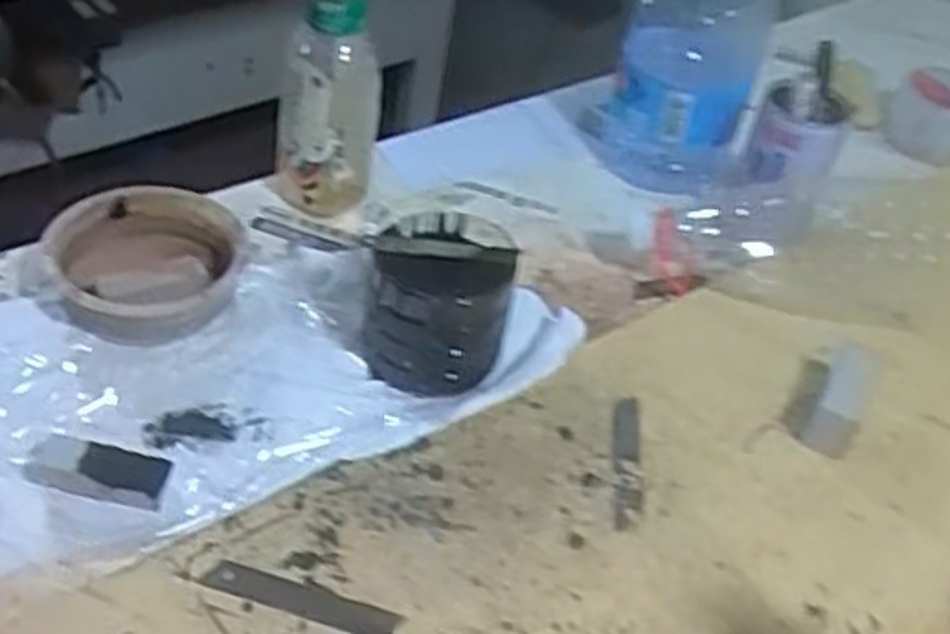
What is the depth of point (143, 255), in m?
0.693
